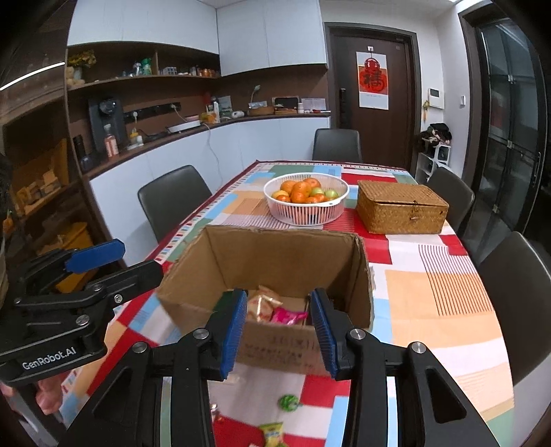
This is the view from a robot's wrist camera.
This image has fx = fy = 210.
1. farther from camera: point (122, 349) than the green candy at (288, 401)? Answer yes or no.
yes
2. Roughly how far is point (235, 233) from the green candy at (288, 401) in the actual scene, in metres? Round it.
0.25
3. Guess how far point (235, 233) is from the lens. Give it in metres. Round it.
0.31
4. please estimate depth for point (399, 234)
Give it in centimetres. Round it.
51
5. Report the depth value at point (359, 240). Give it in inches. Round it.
10
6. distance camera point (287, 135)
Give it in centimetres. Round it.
184
